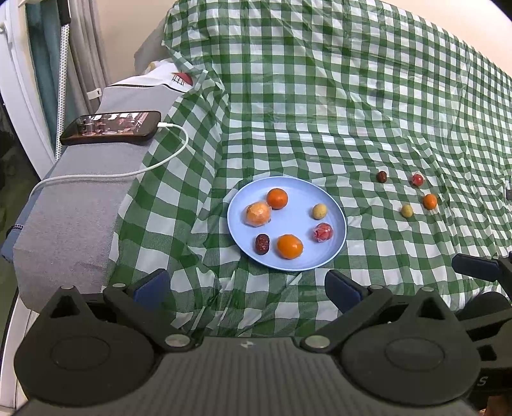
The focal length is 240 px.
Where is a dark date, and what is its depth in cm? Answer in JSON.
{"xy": [262, 244], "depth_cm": 35.9}
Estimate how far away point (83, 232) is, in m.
0.20
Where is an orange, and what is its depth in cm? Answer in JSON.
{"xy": [290, 247], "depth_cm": 34.7}
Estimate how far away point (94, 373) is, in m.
0.04
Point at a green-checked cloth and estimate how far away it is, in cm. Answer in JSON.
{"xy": [329, 94], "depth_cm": 60.2}
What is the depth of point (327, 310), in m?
0.31
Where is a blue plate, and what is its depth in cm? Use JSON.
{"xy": [294, 220], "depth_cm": 41.1}
